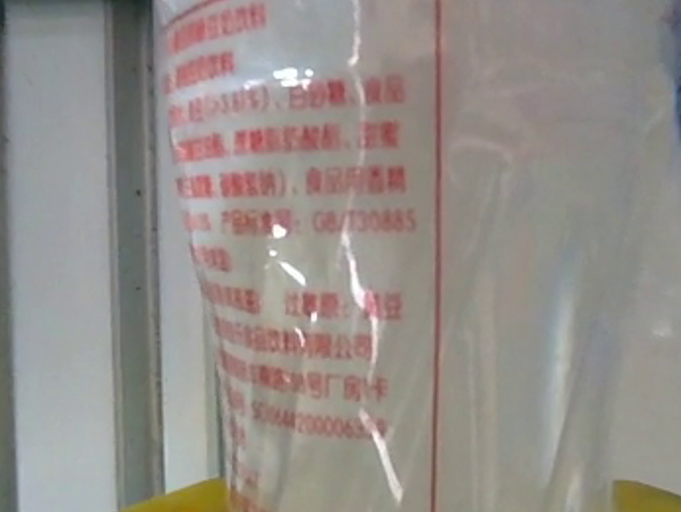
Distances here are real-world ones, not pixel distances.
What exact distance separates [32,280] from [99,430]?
33 millimetres

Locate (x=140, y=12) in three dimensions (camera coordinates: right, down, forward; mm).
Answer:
(-39, -48, 157)

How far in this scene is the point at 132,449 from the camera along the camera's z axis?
15.7 cm

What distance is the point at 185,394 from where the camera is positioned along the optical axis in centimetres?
15.5

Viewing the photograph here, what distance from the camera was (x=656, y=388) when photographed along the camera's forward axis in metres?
0.141

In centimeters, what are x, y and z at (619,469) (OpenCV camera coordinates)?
(5.3, 4.1, 14.2)

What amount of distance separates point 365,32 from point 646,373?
113mm

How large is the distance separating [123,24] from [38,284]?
0.054 metres

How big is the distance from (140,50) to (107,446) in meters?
0.079

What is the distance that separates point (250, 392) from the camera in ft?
0.186

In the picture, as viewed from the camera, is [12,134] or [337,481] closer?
[337,481]

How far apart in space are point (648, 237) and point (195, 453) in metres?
0.096

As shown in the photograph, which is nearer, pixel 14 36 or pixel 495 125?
pixel 495 125

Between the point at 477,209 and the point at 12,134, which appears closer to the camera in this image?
the point at 477,209

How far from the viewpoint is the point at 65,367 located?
159 mm

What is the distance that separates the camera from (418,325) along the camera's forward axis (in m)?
0.051

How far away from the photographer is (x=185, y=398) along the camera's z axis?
155 mm

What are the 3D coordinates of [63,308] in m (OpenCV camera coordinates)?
(-0.054, 0.010, 0.159)

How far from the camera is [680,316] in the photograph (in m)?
0.140

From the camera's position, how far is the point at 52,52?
0.159 metres

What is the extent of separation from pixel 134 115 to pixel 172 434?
0.063 metres
